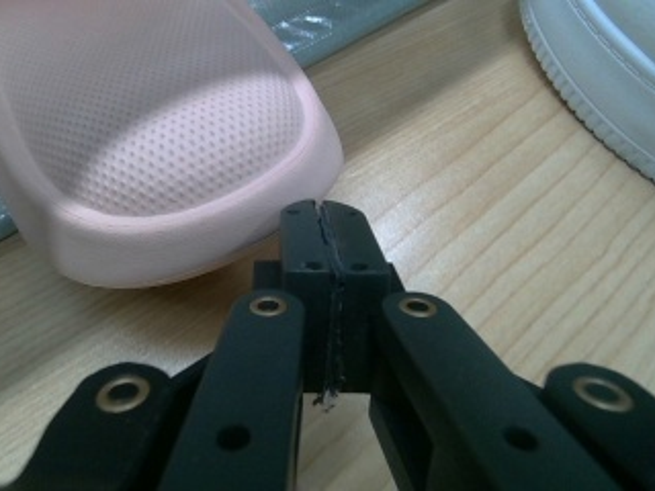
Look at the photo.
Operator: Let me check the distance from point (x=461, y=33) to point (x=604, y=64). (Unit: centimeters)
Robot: Roughly 6.2 cm.
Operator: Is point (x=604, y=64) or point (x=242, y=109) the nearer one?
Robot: Point (x=242, y=109).
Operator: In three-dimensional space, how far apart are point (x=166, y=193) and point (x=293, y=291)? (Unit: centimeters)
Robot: Roughly 3.1 cm.
